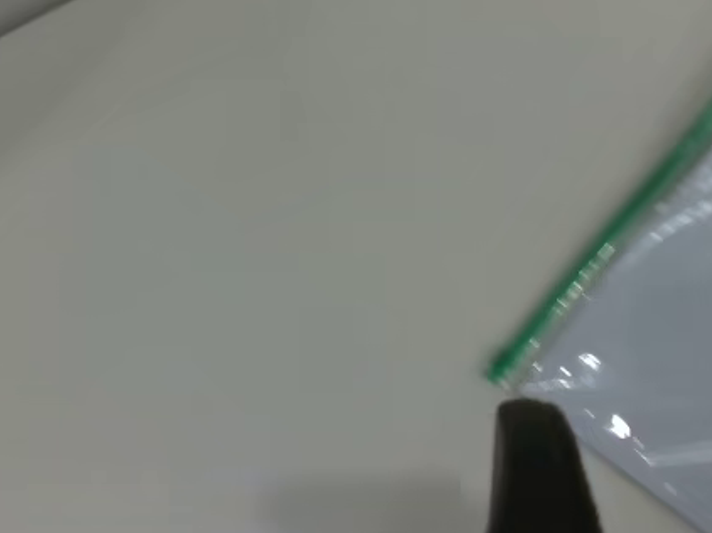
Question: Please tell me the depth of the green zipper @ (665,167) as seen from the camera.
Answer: 609 millimeters.

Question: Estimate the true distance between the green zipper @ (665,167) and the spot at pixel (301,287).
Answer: 227 millimeters.

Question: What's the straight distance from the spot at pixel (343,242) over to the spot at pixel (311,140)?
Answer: 68 millimeters.

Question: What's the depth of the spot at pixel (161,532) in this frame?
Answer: 594 millimeters.

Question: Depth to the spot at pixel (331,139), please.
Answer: 633 millimeters.

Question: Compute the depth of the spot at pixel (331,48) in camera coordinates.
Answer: 646 millimeters.

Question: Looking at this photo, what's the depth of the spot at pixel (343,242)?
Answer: 619 millimeters.

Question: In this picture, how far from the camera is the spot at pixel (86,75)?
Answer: 656 millimeters.

